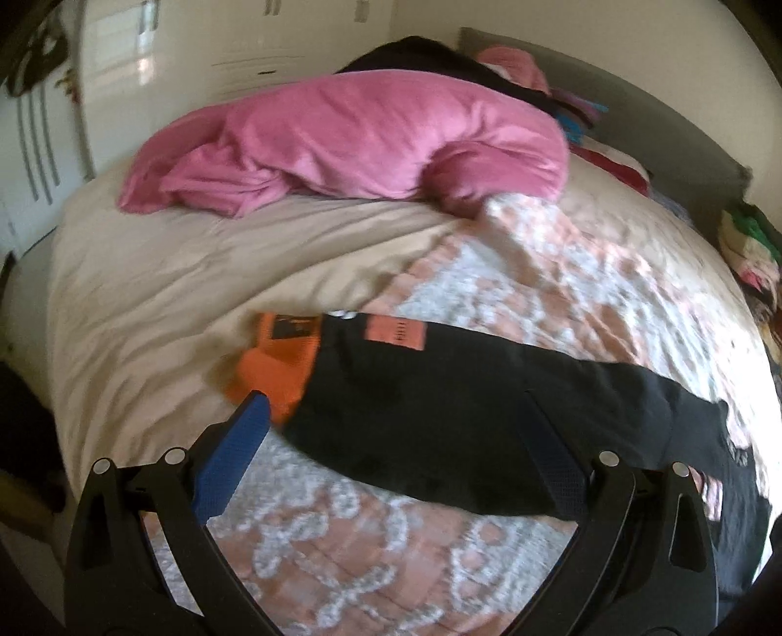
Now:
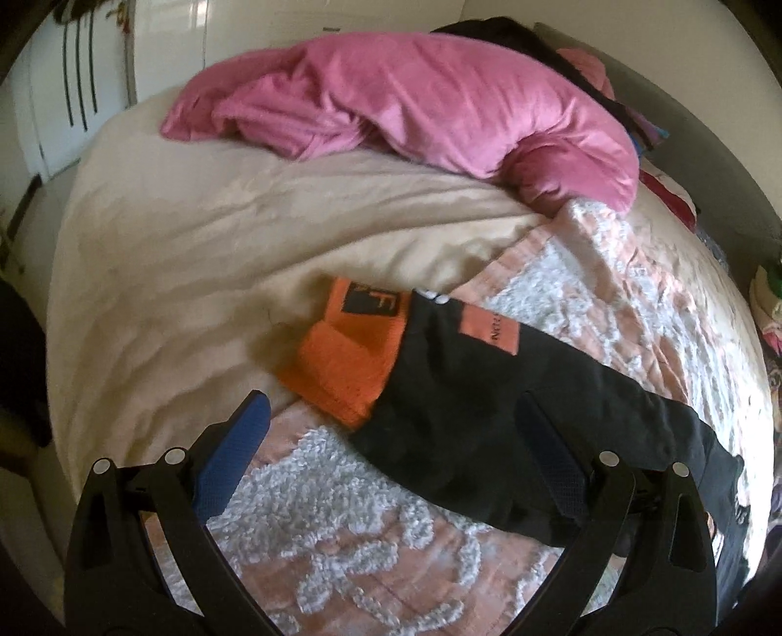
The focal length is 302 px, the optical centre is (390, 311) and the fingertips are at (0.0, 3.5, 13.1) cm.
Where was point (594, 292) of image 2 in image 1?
[515, 280]
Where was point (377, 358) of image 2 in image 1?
[296, 370]
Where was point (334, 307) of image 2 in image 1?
[264, 337]
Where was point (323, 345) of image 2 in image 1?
[253, 366]
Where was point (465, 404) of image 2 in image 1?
[373, 396]
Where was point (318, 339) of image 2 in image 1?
[249, 363]
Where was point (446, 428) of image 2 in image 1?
[358, 418]
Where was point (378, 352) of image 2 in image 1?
[297, 366]
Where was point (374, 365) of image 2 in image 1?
[294, 376]
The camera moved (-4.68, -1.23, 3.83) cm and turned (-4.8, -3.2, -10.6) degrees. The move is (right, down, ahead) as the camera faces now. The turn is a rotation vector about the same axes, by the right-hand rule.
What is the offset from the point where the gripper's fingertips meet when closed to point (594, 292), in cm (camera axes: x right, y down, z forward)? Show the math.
Same point in image 1: (515, 280)
Lens distortion: too large to triangulate
Depth by eye ≈ 24.1 cm
Right of the camera ≈ 19.5 cm
Down from the camera ≈ -1.8 cm
Offset = (right, down, depth) - fingertips = (19.5, -1.8, 24.1) - (0.0, 3.5, 13.1) = (19.5, -5.3, 11.0) cm
Would closing now pinch that exact spot? no
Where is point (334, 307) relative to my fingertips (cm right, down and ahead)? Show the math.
Same point in image 1: (264, 337)
Lens distortion: too large to triangulate
Depth by eye ≈ 16.6 cm
Right of the camera = (x - centre x) * depth / focal length = (334 - 390) * 16.6 / 302 = -3.1 cm
Down from the camera = (y - centre y) * depth / focal length = (307 - 311) * 16.6 / 302 = -0.2 cm
Offset = (right, down, depth) - fingertips = (-3.1, -0.2, 16.6) - (0.0, 3.5, 13.1) = (-3.1, -3.7, 3.5) cm
Would closing now pinch that exact spot? no
